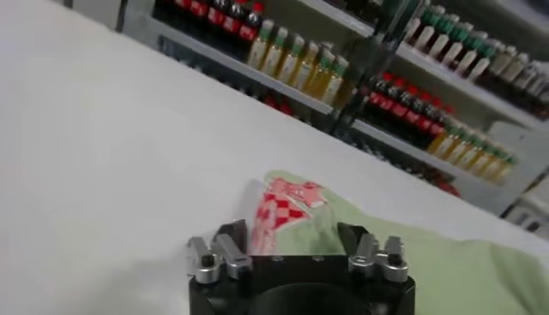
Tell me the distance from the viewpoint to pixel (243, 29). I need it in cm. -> 115cm.
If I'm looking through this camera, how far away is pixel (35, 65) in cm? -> 30cm.
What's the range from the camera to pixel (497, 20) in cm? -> 132cm.
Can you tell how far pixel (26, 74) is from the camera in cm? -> 28cm.
